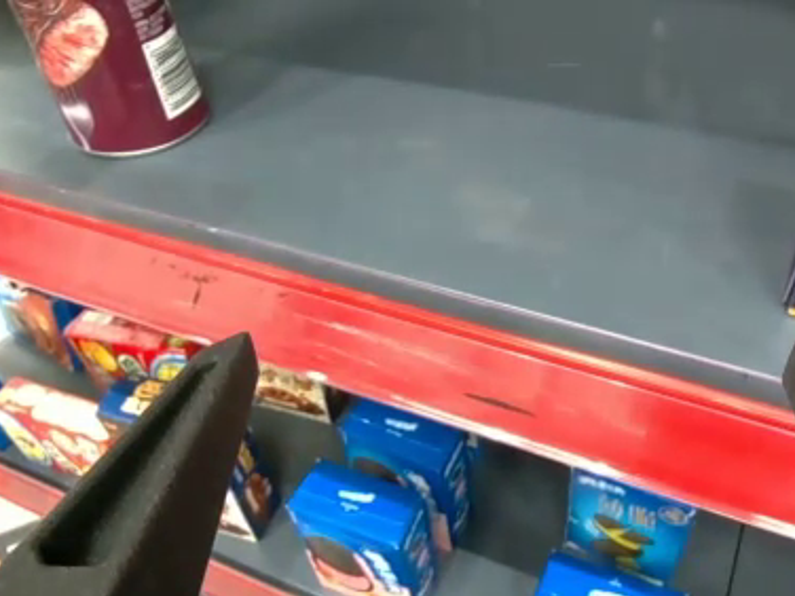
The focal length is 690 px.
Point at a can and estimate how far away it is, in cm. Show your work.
Pixel: (106, 45)
Endpoints: (51, 88), (178, 37)
Size in pixels = sqrt((178 - 51)**2 + (88 - 37)**2) = 137 px
Physical size ~ 6.0 cm
Depth = focal length * physical size / size in pixels = 690 * 6.0 / 137 = 30.2 cm
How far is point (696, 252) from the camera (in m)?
0.264
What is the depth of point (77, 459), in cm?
66.9
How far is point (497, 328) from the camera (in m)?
0.254
